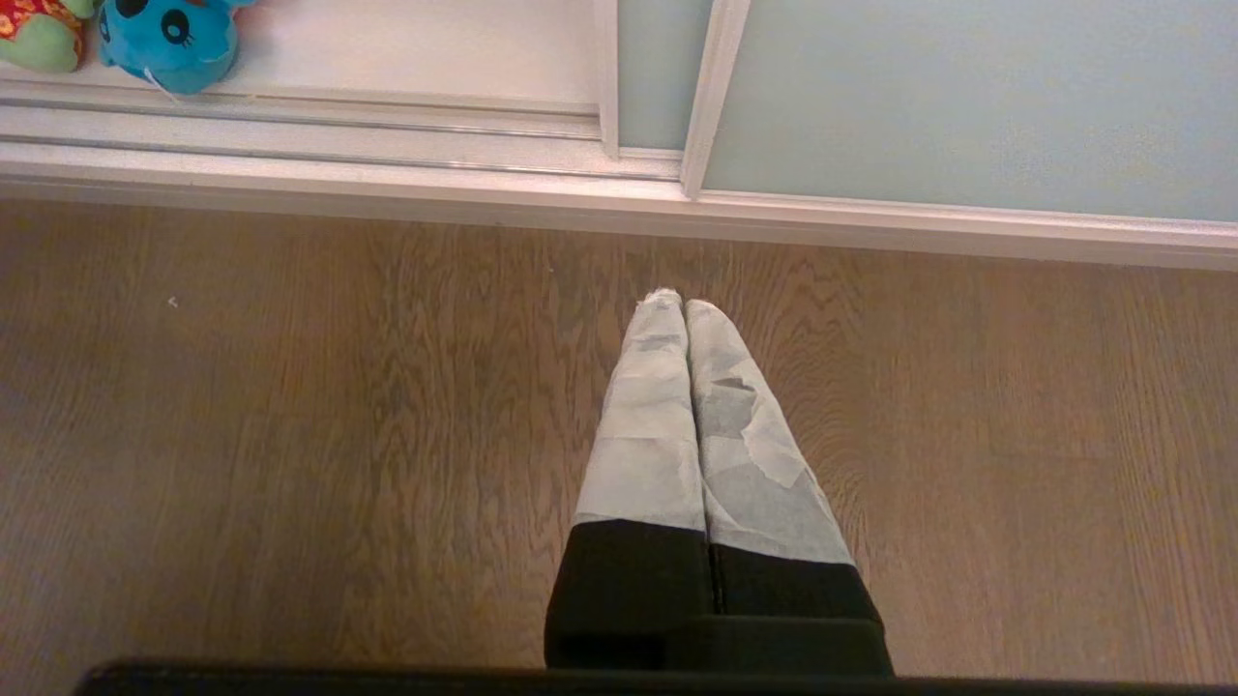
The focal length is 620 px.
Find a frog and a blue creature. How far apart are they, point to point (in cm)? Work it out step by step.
Frog: at (41, 40), depth: about 59.8 cm
Blue creature: at (169, 37), depth: about 57.4 cm
Gap in the image plane: about 14.3 cm
Depth gap = 59.8 - 57.4 = 2.4 cm
Straight-line distance = sqrt(gap in the image plane^2 + depth gap^2) = sqrt(14.3^2 + 2.4^2) = 14.5 cm
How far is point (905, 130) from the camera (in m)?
0.525
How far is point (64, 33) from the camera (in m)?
0.606
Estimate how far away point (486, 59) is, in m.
0.665
